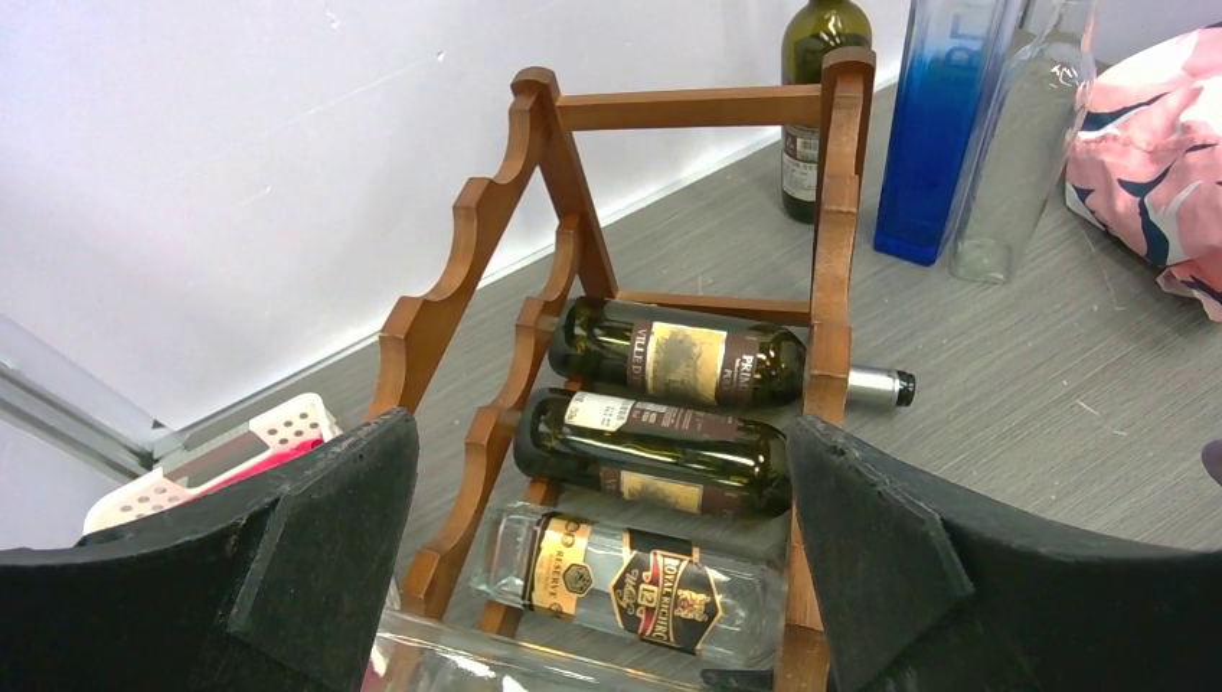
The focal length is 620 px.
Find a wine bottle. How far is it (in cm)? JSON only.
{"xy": [685, 460], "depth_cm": 43.5}
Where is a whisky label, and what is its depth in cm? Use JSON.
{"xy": [663, 590], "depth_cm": 38.5}
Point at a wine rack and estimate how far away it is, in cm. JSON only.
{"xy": [549, 116], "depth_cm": 43.3}
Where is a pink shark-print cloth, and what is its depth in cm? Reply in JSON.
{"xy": [1143, 169], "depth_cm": 51.7}
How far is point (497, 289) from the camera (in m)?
0.691
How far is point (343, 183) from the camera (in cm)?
58.7
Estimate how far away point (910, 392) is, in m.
0.474
